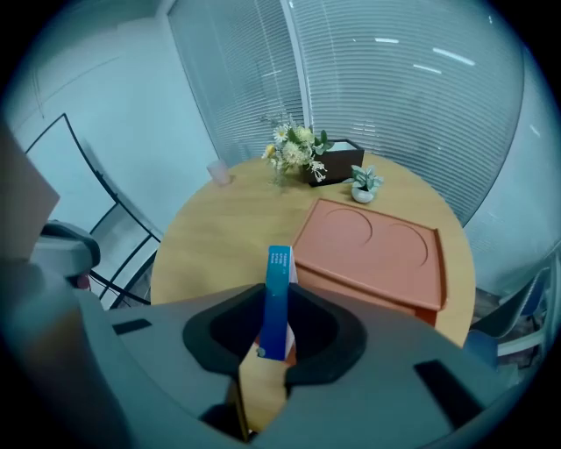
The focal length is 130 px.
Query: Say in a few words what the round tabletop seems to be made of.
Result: Light-coloured wood
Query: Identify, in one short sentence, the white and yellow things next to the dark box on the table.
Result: They are a bunch of flowers.
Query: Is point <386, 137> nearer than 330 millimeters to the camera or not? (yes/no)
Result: No.
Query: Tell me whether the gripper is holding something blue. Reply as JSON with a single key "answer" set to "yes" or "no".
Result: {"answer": "yes"}
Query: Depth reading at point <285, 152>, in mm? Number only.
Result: 319
